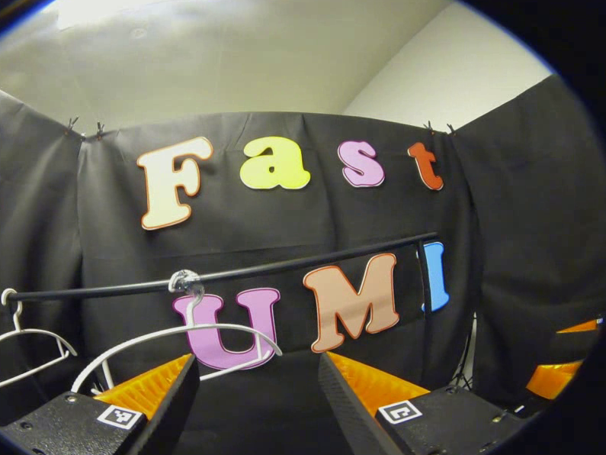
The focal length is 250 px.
[request] how far is it the surface at x=270, y=359 to the surface at x=178, y=137
A. 87 cm B. 52 cm
[reply] A
[request] Depth reading at the surface at x=88, y=133?
A. 64 cm B. 41 cm
[reply] A
[request] does the surface at x=178, y=137 sit closer to the lens than the surface at x=216, y=279 does
A. No B. Yes
[reply] A
